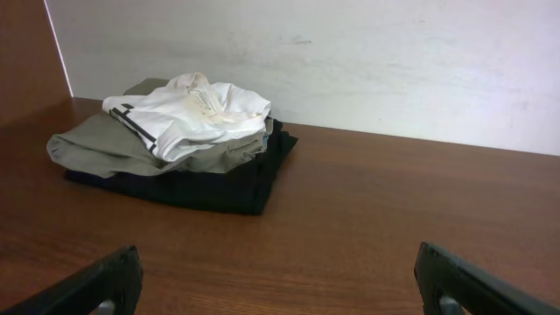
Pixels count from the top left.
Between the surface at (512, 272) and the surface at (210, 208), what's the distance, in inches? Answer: 14.1 inches.
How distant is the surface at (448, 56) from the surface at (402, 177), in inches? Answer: 10.1 inches.
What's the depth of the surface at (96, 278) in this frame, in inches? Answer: 2.9 inches.
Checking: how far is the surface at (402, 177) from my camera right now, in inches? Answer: 18.7 inches.
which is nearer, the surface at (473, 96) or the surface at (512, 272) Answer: The surface at (512, 272).
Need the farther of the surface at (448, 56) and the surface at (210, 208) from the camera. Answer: The surface at (448, 56).
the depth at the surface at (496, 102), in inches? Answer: 22.1 inches.
